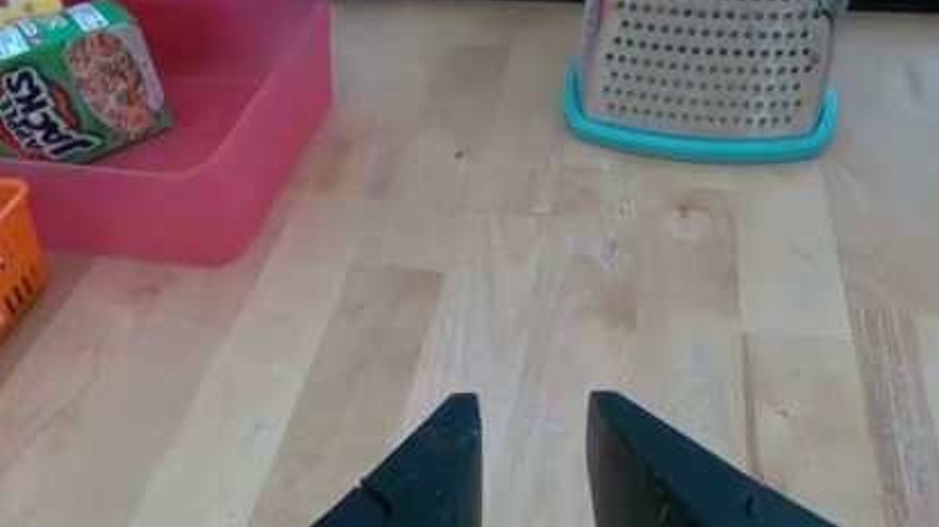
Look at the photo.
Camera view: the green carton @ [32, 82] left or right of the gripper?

I'm going with left.

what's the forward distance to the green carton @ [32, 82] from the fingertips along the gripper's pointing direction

Looks like 31.5 centimetres.

